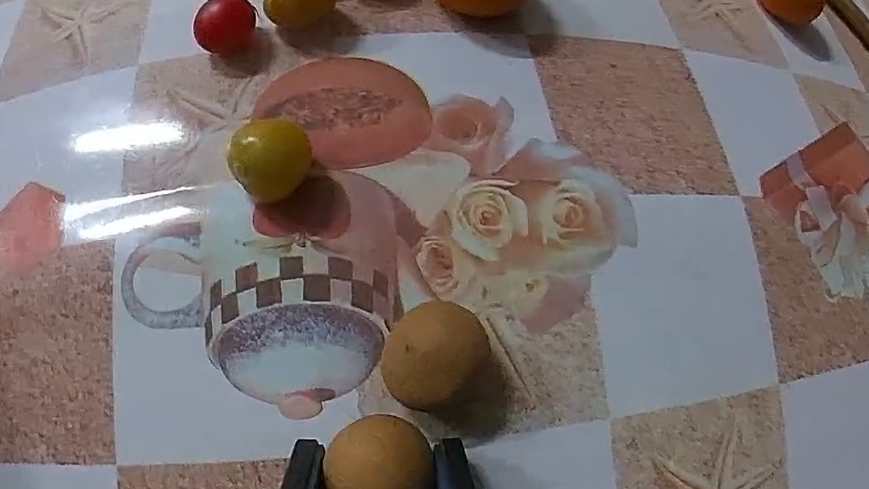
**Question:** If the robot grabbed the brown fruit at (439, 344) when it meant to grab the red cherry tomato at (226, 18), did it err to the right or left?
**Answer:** Right.

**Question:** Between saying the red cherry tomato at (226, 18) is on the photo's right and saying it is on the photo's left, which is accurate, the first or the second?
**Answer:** The second.

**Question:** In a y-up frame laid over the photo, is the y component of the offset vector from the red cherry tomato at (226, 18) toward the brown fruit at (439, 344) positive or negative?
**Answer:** Negative.

